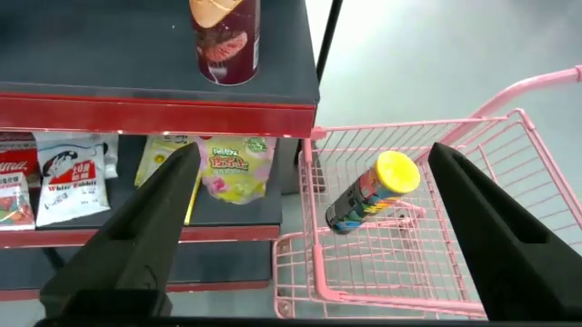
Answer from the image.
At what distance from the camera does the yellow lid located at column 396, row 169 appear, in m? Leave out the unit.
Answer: 0.441
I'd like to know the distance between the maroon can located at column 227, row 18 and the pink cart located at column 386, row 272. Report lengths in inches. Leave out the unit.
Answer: 43.7
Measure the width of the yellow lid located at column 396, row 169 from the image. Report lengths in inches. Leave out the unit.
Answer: 2.7
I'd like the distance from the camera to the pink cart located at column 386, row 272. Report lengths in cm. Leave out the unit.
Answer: 113.5
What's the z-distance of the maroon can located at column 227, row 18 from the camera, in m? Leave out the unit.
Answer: 0.248
